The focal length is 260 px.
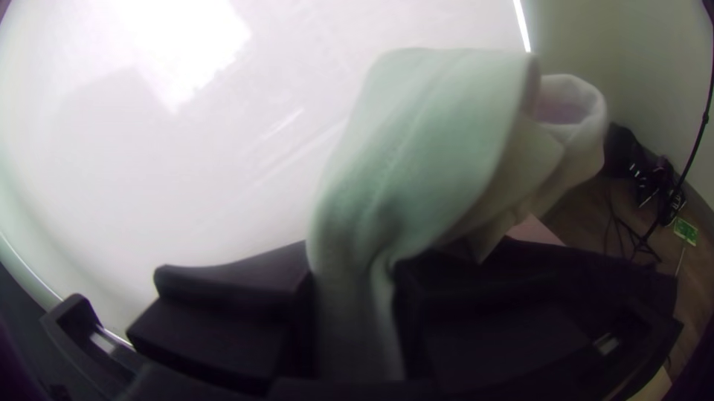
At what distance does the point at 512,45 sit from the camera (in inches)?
18.43

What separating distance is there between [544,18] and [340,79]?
0.519 metres

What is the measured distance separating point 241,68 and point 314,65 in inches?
4.84

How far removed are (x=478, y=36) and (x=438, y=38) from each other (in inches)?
4.15

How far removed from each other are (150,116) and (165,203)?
0.198 metres

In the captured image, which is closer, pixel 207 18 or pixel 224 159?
pixel 207 18

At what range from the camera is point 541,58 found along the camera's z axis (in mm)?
481

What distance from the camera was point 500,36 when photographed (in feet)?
1.472

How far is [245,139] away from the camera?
1.412 feet

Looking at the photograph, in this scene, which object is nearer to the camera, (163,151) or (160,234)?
(163,151)

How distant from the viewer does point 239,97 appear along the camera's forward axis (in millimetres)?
390

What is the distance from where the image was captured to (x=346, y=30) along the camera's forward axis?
372 millimetres

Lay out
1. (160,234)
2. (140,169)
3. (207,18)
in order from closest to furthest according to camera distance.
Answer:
(207,18), (140,169), (160,234)

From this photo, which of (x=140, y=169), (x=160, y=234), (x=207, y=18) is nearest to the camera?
(x=207, y=18)

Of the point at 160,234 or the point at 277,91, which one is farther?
the point at 160,234

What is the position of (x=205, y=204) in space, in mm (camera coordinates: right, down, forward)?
(-323, 73, 472)

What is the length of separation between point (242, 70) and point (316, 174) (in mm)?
243

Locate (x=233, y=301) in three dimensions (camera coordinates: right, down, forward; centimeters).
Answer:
(-2.4, 2.5, 4.0)

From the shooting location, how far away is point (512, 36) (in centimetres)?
45.7

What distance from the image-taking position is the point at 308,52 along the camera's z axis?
1.241ft

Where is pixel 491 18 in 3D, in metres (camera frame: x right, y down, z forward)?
(0.286, -0.327, 0.421)

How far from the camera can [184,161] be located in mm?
415

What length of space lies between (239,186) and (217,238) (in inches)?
6.51
